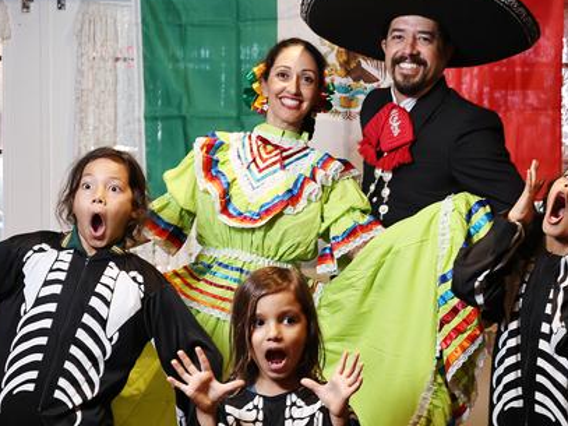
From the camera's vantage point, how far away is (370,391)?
99.6 inches

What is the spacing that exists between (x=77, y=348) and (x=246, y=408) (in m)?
0.46

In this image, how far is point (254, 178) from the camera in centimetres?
267

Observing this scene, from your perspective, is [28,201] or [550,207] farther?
[28,201]

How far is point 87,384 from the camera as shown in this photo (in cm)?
232

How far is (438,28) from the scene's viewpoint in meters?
2.64

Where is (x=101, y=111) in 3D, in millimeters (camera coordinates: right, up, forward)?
(-679, 379, 3901)

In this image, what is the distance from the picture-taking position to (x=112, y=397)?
7.82 feet

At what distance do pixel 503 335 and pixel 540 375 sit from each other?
5.7 inches

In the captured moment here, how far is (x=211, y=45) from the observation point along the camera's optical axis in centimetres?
376

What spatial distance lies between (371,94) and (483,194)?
0.58 m

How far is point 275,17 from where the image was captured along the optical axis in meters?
3.76

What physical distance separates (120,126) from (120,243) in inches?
59.3

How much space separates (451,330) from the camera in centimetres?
248

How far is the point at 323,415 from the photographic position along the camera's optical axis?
2.04m

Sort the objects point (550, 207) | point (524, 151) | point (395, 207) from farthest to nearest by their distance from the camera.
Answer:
point (524, 151)
point (395, 207)
point (550, 207)

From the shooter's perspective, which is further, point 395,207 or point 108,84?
point 108,84

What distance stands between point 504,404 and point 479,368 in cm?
22

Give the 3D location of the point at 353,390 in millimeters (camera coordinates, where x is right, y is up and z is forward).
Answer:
(134, -339, 1990)

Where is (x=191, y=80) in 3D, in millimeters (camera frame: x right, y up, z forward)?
(-332, 478, 3768)

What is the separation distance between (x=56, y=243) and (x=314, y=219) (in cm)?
64

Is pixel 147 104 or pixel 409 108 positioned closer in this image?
pixel 409 108

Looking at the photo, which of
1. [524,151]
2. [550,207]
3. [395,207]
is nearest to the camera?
[550,207]
